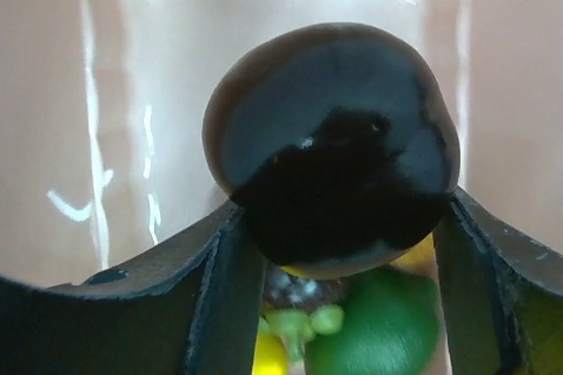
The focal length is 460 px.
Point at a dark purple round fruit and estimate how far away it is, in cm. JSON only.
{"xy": [330, 137], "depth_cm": 10.4}
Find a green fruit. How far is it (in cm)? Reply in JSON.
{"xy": [362, 366], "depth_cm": 23.9}
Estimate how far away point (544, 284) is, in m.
0.07
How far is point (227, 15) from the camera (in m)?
0.25
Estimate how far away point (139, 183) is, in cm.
25.0
